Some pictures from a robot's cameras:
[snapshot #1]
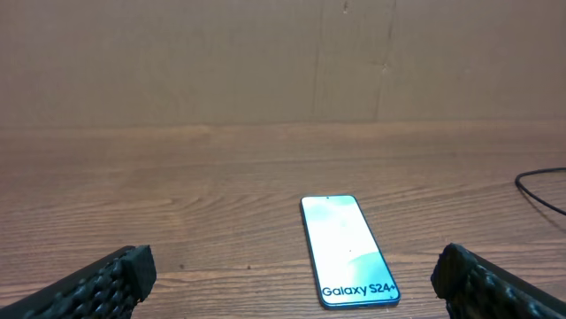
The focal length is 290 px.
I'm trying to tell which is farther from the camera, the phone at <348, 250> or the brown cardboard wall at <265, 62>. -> the brown cardboard wall
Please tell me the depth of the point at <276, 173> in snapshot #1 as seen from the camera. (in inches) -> 17.8 in
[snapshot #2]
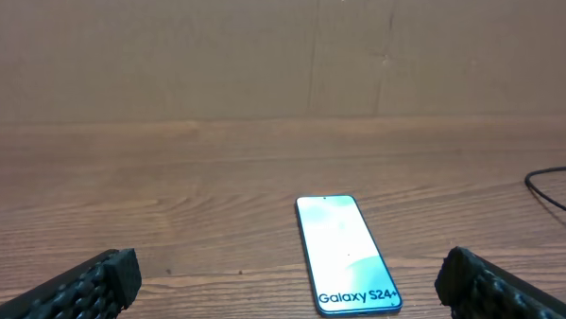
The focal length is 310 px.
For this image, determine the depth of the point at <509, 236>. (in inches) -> 14.0 in
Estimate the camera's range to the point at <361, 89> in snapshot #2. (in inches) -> 24.6 in
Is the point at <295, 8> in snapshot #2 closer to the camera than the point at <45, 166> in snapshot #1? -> no
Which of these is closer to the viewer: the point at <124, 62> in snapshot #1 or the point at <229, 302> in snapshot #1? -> the point at <229, 302> in snapshot #1
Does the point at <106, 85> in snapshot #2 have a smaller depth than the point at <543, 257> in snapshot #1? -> no
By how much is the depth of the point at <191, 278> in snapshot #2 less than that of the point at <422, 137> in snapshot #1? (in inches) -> 11.6 in
